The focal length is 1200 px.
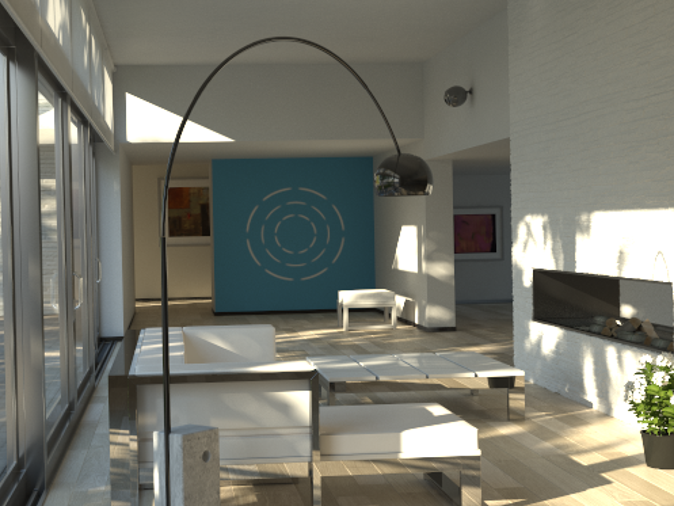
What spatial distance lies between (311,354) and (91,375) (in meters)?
2.77

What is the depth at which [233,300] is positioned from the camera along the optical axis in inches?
663

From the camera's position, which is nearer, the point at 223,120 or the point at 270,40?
the point at 270,40

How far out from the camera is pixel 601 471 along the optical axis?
598 centimetres

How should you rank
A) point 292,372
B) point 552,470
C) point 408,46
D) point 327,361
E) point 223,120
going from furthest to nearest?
point 223,120, point 408,46, point 327,361, point 552,470, point 292,372

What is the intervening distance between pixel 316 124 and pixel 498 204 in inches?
224

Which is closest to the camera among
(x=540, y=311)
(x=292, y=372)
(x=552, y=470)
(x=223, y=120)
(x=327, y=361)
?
(x=292, y=372)

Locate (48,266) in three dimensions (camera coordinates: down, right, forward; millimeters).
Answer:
(73, -1556, 6407)

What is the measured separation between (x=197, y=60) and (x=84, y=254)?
14.1 ft

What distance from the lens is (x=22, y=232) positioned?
560cm

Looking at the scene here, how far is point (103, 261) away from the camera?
13.2 metres

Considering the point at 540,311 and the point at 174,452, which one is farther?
the point at 540,311

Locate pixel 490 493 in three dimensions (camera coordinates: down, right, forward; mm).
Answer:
(1093, 696, 5530)

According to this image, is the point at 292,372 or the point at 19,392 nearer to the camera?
the point at 292,372

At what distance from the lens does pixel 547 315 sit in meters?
9.26

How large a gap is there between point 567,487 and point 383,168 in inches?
67.0

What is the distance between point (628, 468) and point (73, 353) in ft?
11.2

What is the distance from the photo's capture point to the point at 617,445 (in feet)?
21.9

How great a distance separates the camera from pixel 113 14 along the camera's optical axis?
394 inches

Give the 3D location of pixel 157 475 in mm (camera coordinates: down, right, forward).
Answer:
(833, -671, 4479)

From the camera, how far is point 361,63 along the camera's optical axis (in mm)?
13518

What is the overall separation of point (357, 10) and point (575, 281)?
2945mm

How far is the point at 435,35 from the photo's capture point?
1171cm
